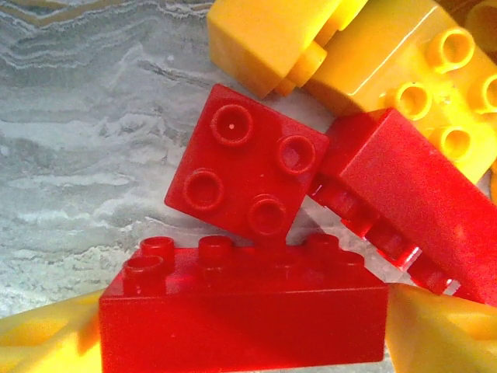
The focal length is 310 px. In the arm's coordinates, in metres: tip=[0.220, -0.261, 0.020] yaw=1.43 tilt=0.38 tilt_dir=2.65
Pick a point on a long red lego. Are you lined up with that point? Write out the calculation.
Long red lego: pixel (241, 307)
Spot straight below the gripper: (256, 301)
Error right in the picture ≈ -0.007 m
Error up in the picture ≈ 0.011 m
Picture right, in the arm's axes = (cos(yaw), sin(yaw)) = (cos(1.43), sin(1.43)) = (0.140, 0.990)
Picture up, in the arm's axes = (-sin(yaw), cos(yaw)) = (-0.990, 0.140)
Move = error right · picture right + error up · picture up = -0.007 · (0.140, 0.990) + 0.011 · (-0.990, 0.140) = (-0.012, -0.005) m
Target = tip + move = (0.220, -0.261) + (-0.012, -0.005) = (0.208, -0.266) m
Length of the move = √((-0.012)² + (-0.005)²) = 0.013 m
Lined up (within 0.02 m)? 0.013 < 0.02, so yes
